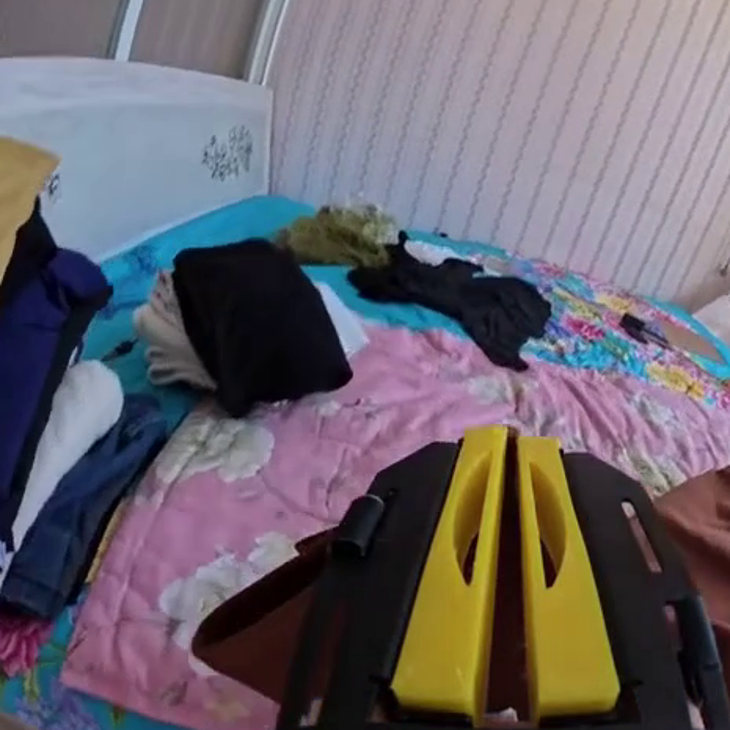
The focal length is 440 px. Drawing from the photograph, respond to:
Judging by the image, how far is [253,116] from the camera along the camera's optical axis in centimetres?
183.2

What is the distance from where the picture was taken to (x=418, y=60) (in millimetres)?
1802

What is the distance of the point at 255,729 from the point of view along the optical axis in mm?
330

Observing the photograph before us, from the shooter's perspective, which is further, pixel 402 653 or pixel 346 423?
pixel 346 423

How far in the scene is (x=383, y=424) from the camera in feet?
2.401

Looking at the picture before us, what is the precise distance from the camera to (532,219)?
2.056m

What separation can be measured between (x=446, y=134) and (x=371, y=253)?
91.0 centimetres

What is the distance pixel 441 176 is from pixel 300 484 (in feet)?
6.080

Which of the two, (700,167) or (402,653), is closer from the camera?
(402,653)

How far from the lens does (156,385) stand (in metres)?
0.747

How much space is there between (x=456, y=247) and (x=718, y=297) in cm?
144.8

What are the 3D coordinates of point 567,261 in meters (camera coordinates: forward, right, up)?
(2.122, 1.021, 0.571)

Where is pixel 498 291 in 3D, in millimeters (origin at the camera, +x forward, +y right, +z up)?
(1302, 395, 231)

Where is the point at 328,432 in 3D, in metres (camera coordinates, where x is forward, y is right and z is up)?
(0.701, -0.058, -0.103)

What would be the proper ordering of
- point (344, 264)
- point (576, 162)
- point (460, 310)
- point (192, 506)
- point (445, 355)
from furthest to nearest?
point (576, 162), point (344, 264), point (460, 310), point (445, 355), point (192, 506)

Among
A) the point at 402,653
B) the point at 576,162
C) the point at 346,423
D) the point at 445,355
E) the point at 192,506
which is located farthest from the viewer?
the point at 576,162

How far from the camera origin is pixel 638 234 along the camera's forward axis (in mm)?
1966

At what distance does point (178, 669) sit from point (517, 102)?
7.378 ft

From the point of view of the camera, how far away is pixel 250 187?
1.954m

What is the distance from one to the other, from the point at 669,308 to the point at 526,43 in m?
1.520

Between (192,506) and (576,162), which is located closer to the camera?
(192,506)

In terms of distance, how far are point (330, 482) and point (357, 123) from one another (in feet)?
6.232

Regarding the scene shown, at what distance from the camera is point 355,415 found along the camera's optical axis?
29.30 inches
